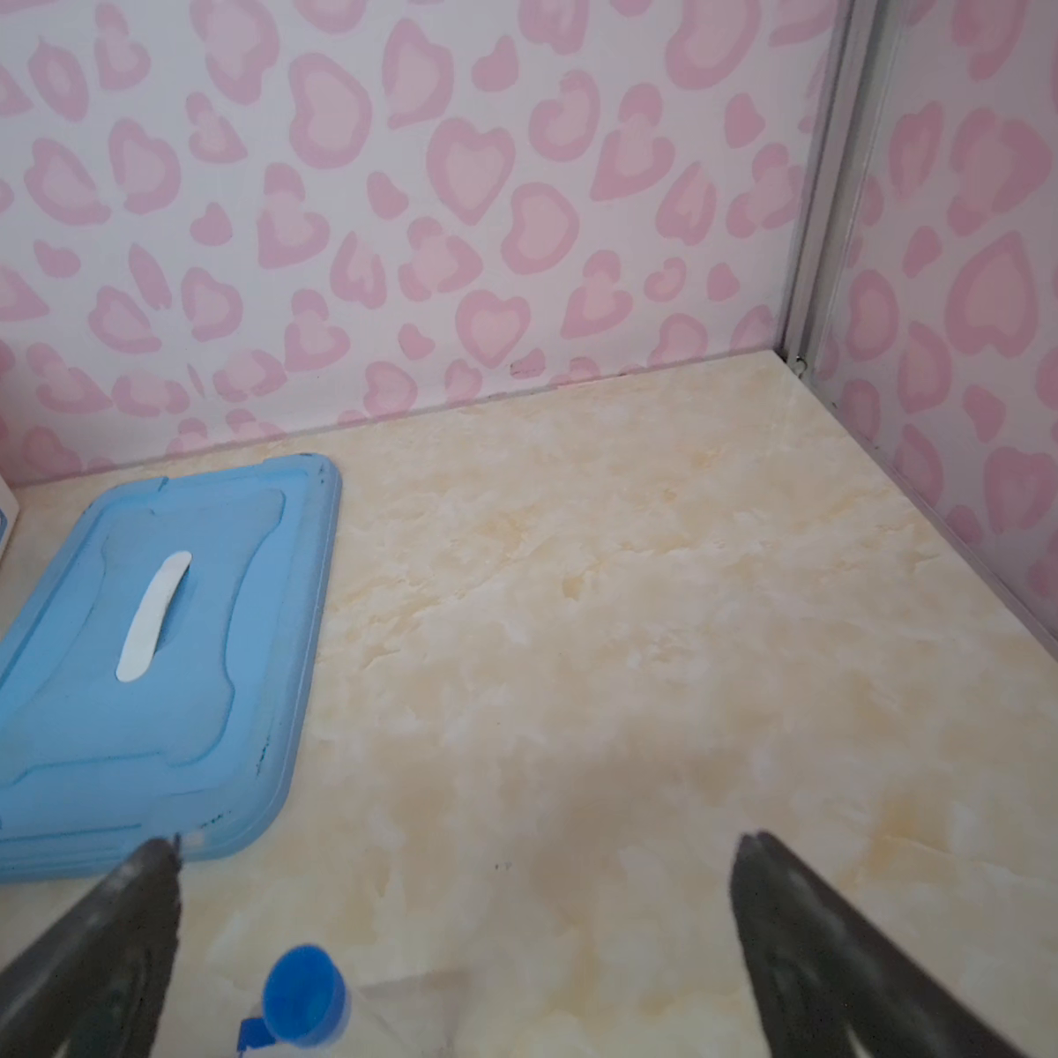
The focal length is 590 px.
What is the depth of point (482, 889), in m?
0.286
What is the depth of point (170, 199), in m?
0.506
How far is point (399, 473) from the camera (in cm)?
53.2
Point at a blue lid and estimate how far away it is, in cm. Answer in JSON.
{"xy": [302, 986], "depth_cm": 12.9}
